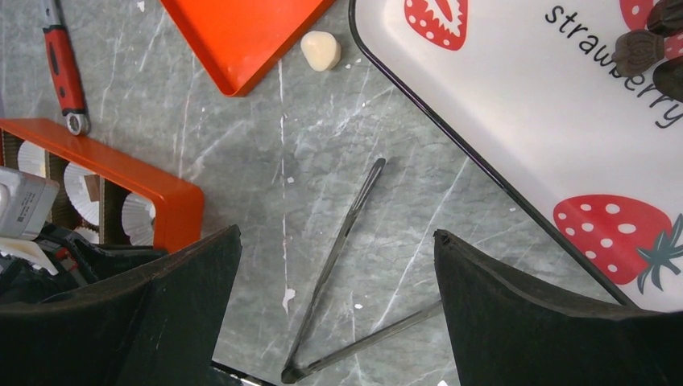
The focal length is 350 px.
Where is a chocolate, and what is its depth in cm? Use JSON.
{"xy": [639, 52], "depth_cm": 21.2}
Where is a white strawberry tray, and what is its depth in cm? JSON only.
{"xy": [568, 129], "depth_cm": 24.6}
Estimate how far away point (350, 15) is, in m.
0.281
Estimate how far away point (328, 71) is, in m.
0.310
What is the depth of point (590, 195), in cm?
24.9
